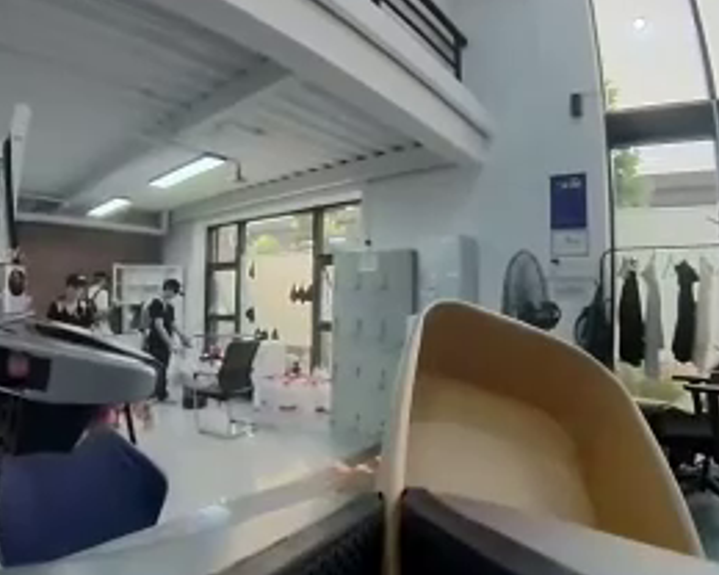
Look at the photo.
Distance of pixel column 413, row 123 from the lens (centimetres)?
Looks like 269.7cm.

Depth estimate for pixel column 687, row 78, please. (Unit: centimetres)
255.0cm, roughly.

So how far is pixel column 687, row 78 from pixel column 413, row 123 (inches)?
The distance is about 90.3in.

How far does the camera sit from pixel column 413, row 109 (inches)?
That's 101.4in.

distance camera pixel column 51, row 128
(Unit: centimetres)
305.4cm, roughly.

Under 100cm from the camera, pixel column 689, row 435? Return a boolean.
False

